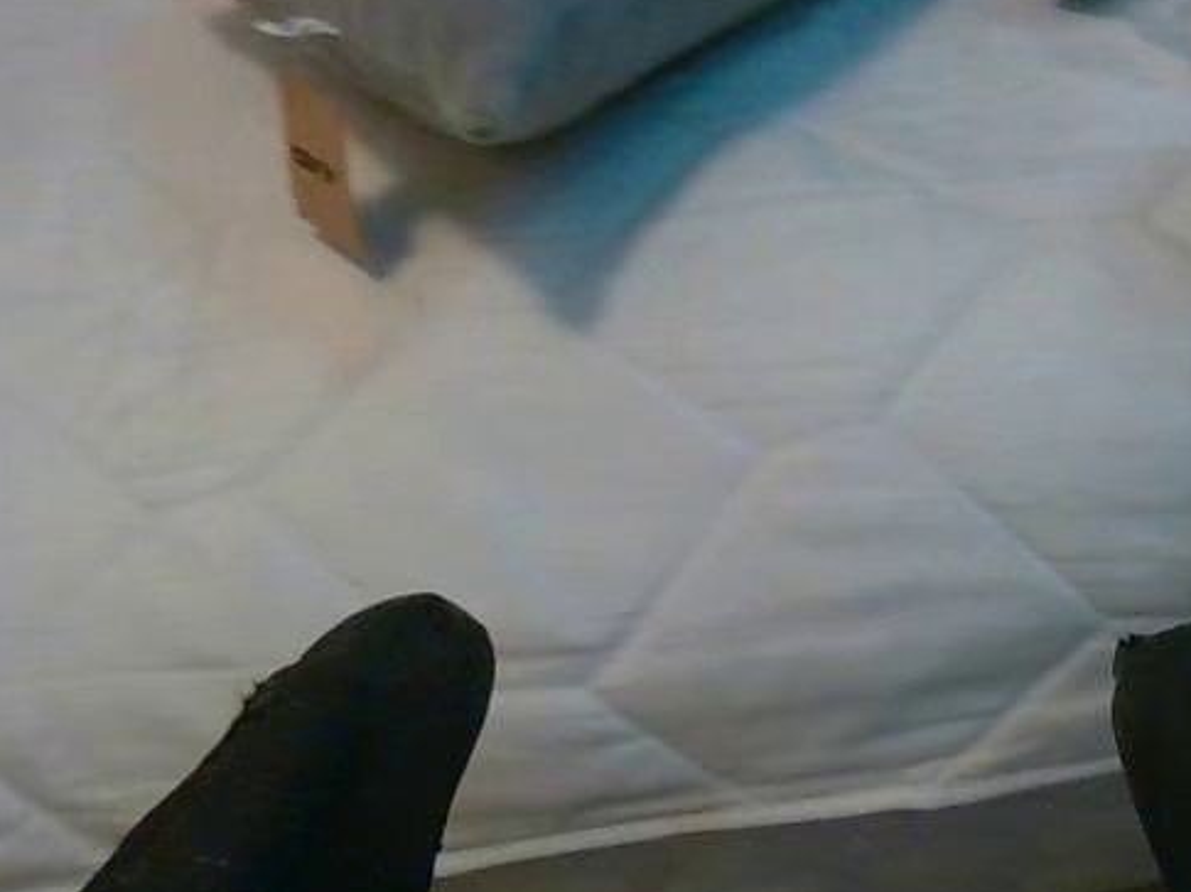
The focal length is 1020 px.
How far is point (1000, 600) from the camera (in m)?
0.295
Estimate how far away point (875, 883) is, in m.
0.423
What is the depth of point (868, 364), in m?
0.303
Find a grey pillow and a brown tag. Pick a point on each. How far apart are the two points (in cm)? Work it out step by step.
Grey pillow: at (497, 62), depth ~ 26.2 cm
Brown tag: at (313, 124), depth ~ 35.1 cm
Offset across the image ~ 8.6 cm
Depth offset = 35.1 - 26.2 = 8.9 cm
Total distance = sqrt(offset across the image**2 + depth offset**2) = sqrt(8.6**2 + 8.9**2) = 12.4 cm
